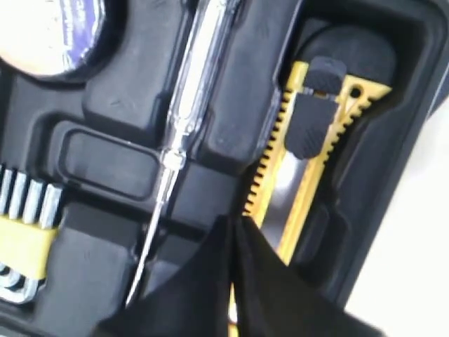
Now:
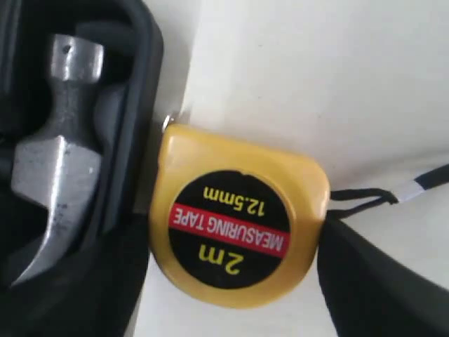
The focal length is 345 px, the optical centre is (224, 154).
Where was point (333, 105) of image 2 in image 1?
out of view
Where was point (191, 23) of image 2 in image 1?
out of view
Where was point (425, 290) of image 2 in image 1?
on the gripper
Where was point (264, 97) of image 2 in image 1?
out of view
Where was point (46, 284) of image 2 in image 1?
on the gripper
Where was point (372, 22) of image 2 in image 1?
out of view
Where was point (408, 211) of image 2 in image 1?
out of view
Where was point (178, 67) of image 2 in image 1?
out of view
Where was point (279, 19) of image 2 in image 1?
out of view
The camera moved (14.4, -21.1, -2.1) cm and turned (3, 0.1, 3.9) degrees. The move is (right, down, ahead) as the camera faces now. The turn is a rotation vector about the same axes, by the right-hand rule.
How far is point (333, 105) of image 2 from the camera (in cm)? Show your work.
In image 1: out of view, so can't triangulate
Depth ≈ 12.5 cm
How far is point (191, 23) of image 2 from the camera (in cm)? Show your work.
In image 1: out of view, so can't triangulate
Depth ≈ 12.6 cm
